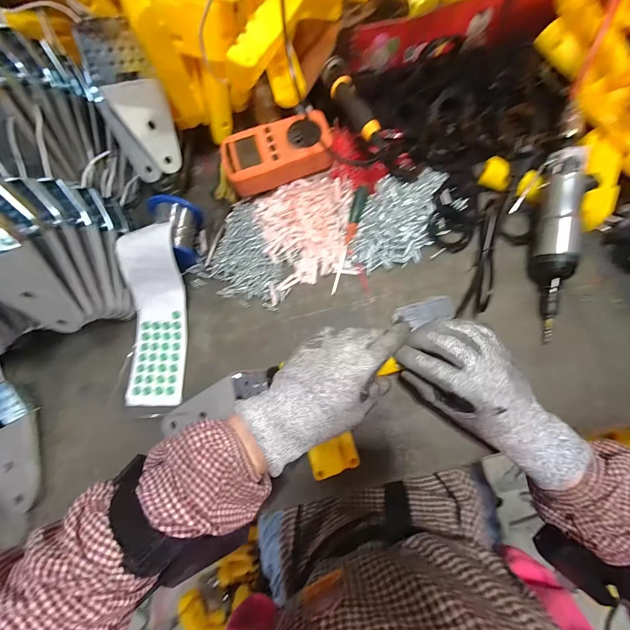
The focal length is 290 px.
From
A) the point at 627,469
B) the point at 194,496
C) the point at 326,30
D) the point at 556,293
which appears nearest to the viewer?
the point at 194,496

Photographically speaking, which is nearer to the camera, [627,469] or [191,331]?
[627,469]

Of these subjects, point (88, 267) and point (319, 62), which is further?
point (319, 62)

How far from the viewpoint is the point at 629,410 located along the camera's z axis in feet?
0.983

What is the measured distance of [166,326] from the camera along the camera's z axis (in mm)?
358

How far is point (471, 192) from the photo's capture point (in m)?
0.367

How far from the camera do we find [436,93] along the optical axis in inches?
14.91

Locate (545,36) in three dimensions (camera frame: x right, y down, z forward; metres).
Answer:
(0.296, -0.357, 0.367)

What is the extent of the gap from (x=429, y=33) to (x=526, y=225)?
0.273 metres

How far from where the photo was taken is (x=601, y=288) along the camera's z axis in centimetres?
32.0

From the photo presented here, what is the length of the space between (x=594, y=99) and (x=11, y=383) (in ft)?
2.498

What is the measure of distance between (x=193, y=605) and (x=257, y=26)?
136.5cm

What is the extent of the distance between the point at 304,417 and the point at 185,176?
37.5 cm

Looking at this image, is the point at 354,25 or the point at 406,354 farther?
the point at 354,25

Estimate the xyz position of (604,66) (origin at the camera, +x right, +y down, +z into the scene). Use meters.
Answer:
(0.335, -0.287, 0.329)

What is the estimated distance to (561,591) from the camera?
29.7 centimetres

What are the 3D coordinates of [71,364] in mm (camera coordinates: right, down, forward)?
(-299, 61, 361)

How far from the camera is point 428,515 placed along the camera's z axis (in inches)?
15.54

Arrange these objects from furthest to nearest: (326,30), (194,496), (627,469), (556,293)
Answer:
1. (326,30)
2. (556,293)
3. (627,469)
4. (194,496)

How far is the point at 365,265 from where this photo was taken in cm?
35.6

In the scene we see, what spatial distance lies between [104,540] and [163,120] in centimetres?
41.0

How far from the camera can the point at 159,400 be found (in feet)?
1.108

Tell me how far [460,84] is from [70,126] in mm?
471
